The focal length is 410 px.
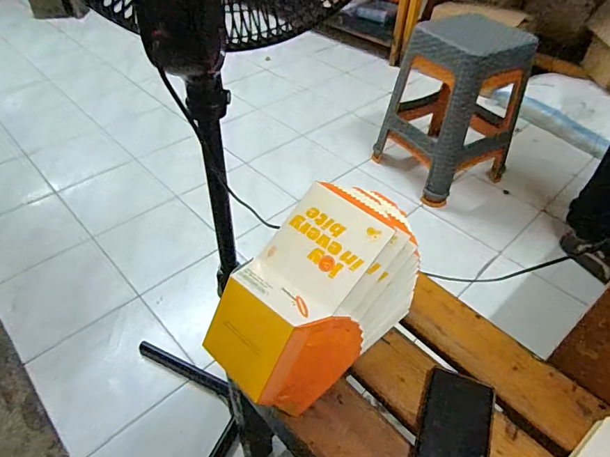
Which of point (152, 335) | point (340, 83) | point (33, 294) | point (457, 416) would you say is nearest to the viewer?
point (457, 416)

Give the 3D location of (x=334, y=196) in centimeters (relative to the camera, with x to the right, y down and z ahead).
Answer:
(3.3, -3.5, 46.0)

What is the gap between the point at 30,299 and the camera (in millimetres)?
1187

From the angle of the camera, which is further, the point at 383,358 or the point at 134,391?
the point at 134,391

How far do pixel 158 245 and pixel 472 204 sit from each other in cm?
112.5

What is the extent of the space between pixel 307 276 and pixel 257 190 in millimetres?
1127

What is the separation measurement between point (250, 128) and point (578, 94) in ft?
5.256

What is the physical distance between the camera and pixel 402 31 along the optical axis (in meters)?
2.331

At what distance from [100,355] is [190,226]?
0.530m

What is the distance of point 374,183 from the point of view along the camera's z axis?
5.595ft

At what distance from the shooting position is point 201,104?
0.442 meters

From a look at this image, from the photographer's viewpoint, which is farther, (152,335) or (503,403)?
(152,335)

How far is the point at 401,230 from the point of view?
43.7cm

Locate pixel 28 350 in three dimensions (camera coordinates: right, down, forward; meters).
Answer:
(-0.703, 0.311, 1.055)

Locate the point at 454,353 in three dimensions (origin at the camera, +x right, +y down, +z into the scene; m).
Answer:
(0.202, 0.169, 0.559)

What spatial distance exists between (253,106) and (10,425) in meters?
1.701

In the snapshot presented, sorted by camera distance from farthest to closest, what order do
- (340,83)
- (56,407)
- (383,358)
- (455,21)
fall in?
(340,83) > (455,21) > (56,407) > (383,358)

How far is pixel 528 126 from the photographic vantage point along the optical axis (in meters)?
1.910

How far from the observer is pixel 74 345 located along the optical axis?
1.075 metres

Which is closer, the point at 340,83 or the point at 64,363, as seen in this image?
the point at 64,363

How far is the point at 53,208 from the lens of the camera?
1482 millimetres

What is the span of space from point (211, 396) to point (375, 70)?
2305mm

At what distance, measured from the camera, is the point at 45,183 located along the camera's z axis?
5.714 feet
